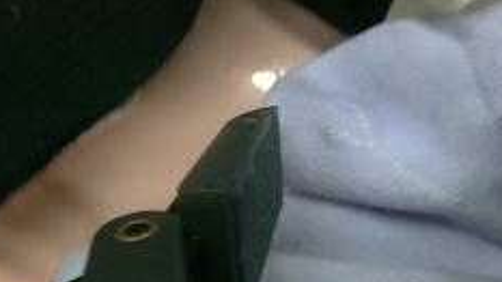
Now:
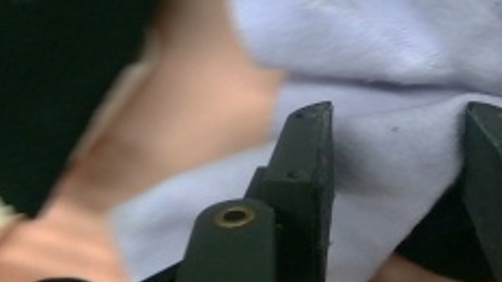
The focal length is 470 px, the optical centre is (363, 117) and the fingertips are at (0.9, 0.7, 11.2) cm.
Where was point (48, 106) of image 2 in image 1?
[6, 131]
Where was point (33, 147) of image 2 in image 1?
out of view
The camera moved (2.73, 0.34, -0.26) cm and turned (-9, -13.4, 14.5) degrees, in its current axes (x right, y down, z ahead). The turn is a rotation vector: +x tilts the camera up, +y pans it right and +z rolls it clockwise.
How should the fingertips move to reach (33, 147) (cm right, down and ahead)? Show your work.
Same point in image 1: out of view, so can't triangulate
Estimated depth ≈ 12.2 cm
Right of the camera = (x - centre x) · depth / focal length = (33 - 363) · 12.2 / 470 = -8.6 cm
Down from the camera = (y - centre y) · depth / focal length = (147 - 117) · 12.2 / 470 = 0.8 cm
From the fingertips = (right, down, depth) - fingertips = (-8.6, 0.8, 12.2) - (0.9, 0.7, 11.2) = (-9.5, 0.1, 1.0) cm
If I closed now, would that point be between the fingertips? no
